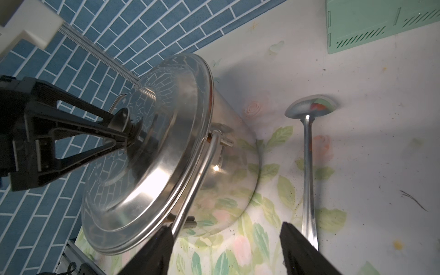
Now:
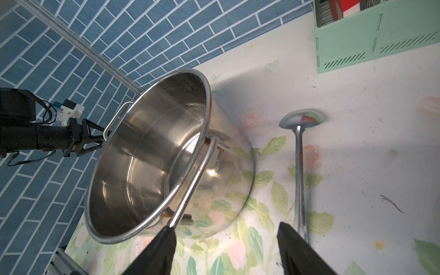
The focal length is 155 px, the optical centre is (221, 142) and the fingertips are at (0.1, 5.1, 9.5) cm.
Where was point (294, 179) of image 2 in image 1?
[302, 173]
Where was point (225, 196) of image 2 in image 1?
[230, 194]
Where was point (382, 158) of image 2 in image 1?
[403, 148]
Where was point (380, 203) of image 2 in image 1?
[399, 199]
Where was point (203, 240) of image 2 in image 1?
[207, 237]
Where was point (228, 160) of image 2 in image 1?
[232, 154]
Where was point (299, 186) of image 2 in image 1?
[308, 181]
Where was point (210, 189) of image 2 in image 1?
[213, 188]
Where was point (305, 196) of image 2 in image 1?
[314, 192]
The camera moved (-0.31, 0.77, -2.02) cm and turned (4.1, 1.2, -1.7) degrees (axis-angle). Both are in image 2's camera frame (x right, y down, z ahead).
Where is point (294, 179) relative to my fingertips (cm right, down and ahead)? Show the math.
Match in image 1: (302, 173)
Lens distortion: small
Corrected for the turn = (302, 173) rotated by (-4.1, -1.2, 1.7) degrees = (298, 187)
Parallax in y = 187 - 179 = 8 px, too small to triangulate
Depth ≈ 26.3 cm
Right of the camera ≈ 12.3 cm
Down from the camera ≈ 5.8 cm
From the fingertips = (right, down, depth) - fingertips = (12.3, 5.8, 26.3) - (0.1, 5.1, 9.5) = (12.2, 0.7, 16.8) cm
Between the fingers? no
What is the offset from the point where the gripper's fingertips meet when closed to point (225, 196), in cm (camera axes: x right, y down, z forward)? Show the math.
Match in image 1: (230, 194)
Lens distortion: small
Corrected for the turn = (230, 194) rotated by (-4.1, -1.2, 1.7) degrees = (225, 207)
Parallax in y = 207 - 196 = 11 px
Pixels from centre = 207 - 142 = 65 px
Depth = (focal length * move down - pixels from centre * move ahead) / parallax = (155 * 0.77 - 65 * (-2.02)) / 11 = (119.35 - (-131.3)) / 11 = 250.65 / 11 = 22.8 cm
Right of the camera ≈ 0.5 cm
Down from the camera ≈ 7.5 cm
From the fingertips = (right, down, depth) - fingertips = (0.5, 7.5, 22.8) - (0.1, 5.1, 9.5) = (0.4, 2.4, 13.3) cm
Between the fingers? no
